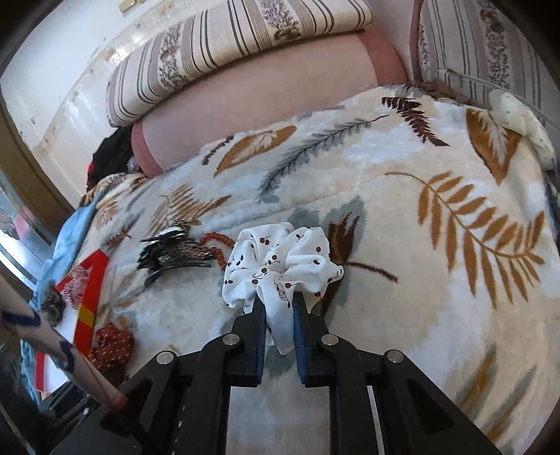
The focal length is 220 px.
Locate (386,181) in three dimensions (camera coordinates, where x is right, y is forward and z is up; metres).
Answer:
(0.107, 0.184, 0.059)

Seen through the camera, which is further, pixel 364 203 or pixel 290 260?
pixel 364 203

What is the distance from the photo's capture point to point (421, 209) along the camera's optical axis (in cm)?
15.1

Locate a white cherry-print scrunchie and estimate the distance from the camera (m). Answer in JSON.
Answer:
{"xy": [280, 263], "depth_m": 0.127}

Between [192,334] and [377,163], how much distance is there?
0.817ft

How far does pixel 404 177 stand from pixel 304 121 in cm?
25.3

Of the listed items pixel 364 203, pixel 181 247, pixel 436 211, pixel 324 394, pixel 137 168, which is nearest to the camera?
pixel 324 394

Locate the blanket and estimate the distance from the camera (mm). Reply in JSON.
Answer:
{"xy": [437, 280], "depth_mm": 115}

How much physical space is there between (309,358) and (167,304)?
181 millimetres

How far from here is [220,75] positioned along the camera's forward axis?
378mm

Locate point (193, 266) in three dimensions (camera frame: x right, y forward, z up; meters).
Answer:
(-0.087, 0.214, -0.025)

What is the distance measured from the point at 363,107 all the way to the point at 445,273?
0.34m

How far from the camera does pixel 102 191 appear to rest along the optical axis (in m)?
0.55

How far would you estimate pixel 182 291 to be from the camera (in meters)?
0.20

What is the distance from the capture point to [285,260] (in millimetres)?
127

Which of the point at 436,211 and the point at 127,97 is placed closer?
the point at 436,211

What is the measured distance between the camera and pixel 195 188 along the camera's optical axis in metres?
0.33

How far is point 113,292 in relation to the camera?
0.24 m

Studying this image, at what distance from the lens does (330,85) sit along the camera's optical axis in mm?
378
